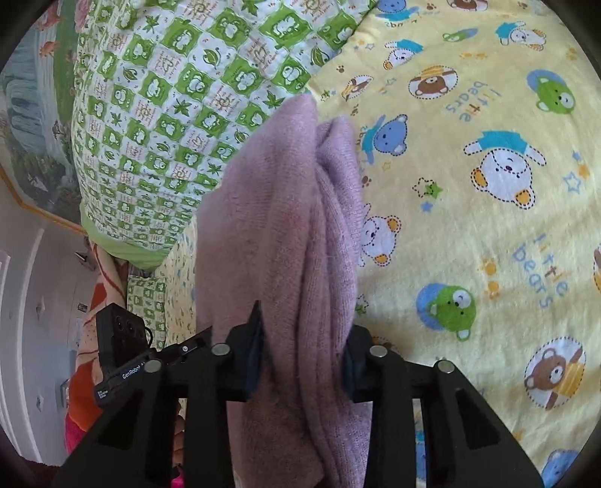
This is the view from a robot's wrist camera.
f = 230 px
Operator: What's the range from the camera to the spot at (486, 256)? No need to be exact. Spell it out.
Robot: sixty-eight millimetres
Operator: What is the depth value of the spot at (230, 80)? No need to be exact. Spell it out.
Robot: one hundred ninety-seven millimetres
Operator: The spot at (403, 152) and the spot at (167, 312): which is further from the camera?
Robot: the spot at (167, 312)
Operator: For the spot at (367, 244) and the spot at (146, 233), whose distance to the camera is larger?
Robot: the spot at (146, 233)
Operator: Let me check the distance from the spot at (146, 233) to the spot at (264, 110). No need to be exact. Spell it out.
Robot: four hundred seventy-one millimetres
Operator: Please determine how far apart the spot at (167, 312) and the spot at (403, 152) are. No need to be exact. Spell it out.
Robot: seven hundred twenty-seven millimetres
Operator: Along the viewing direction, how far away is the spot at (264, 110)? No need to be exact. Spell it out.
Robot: two hundred thirty-four millimetres
